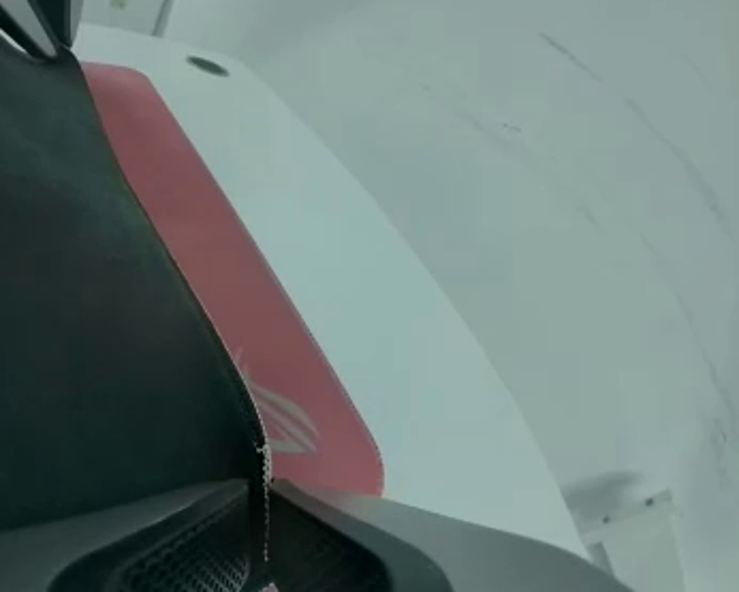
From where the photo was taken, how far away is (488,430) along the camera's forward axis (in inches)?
10.69

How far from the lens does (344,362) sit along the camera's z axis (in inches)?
7.88

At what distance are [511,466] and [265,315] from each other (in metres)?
0.250

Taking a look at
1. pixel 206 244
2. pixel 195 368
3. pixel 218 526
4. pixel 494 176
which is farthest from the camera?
pixel 494 176

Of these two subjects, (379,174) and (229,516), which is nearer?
(229,516)

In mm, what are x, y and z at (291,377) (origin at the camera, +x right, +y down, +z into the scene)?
(-38, 41, 157)

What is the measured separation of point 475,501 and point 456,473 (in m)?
0.027

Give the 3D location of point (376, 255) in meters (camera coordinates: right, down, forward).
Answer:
(0.008, -0.039, 0.320)

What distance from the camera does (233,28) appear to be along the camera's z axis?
0.633 m

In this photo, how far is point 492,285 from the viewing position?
49.1cm

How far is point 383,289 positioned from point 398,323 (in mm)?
35

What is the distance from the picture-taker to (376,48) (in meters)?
0.496

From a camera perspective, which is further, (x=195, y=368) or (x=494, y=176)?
(x=494, y=176)

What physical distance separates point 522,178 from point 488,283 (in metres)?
0.154

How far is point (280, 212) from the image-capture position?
0.841ft

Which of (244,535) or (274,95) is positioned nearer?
(244,535)

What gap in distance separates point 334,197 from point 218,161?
13.0cm

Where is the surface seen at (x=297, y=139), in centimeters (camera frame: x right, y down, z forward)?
(-8.3, -20.2, 38.8)

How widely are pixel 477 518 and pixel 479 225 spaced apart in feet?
1.269

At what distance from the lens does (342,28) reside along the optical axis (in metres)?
0.513

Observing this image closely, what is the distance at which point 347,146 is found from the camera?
0.562 metres

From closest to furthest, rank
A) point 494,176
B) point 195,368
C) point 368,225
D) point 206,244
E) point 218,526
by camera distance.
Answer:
1. point 218,526
2. point 195,368
3. point 206,244
4. point 368,225
5. point 494,176

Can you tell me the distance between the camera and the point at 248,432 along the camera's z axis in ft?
0.373
